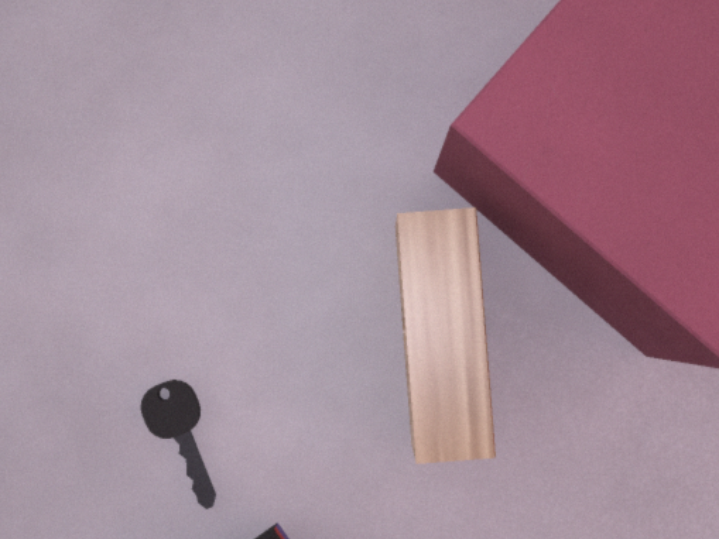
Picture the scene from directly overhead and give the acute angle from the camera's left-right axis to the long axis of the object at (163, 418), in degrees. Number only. 68
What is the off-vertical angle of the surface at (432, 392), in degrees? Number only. 90
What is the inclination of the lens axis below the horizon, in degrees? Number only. 87
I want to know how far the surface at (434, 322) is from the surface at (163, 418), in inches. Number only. 3.8
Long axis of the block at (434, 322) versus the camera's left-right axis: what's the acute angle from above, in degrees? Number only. 86
